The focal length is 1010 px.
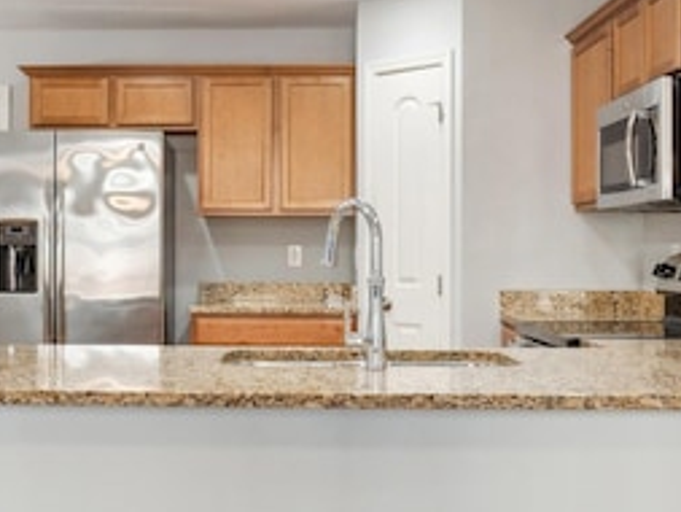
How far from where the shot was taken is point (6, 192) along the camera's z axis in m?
4.78

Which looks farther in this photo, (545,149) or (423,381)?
(545,149)

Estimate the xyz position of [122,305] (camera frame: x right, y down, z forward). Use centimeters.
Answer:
(-105, 24, 479)

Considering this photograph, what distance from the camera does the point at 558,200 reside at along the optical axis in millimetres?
4492

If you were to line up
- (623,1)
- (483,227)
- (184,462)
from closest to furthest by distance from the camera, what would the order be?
1. (184,462)
2. (623,1)
3. (483,227)

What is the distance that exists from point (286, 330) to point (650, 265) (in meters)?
1.69

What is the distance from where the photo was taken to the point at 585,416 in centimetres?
211

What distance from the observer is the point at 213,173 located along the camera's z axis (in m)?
5.12

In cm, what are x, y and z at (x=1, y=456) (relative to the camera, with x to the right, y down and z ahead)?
(-72, 42, 208)

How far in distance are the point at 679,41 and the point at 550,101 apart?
4.31 ft

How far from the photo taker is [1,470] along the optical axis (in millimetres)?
2085

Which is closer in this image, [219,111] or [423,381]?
[423,381]

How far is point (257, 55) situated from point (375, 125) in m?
0.96

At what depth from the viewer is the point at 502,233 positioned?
176 inches

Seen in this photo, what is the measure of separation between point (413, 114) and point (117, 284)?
1615 mm

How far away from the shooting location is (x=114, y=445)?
2.09 m

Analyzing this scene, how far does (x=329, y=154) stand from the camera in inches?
202

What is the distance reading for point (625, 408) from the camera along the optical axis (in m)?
2.03

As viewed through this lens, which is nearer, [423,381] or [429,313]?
[423,381]

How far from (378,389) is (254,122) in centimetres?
329

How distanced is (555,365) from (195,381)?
91 centimetres

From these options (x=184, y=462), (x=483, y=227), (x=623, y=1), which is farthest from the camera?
(x=483, y=227)

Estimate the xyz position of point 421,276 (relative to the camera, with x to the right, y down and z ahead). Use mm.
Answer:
(364, 93, 4678)
